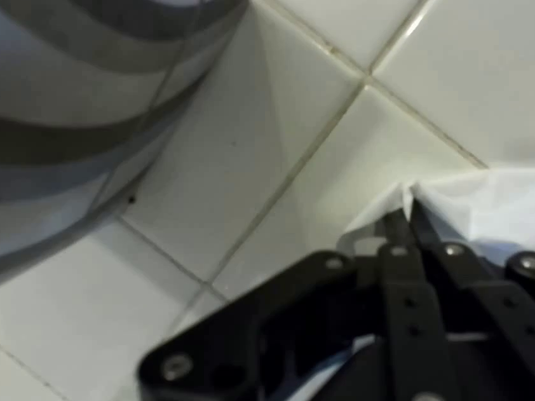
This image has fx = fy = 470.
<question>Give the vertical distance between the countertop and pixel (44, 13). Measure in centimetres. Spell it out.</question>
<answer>nine centimetres</answer>
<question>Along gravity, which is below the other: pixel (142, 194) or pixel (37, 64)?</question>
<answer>pixel (142, 194)</answer>
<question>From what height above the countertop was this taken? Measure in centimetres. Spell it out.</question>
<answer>seventeen centimetres</answer>
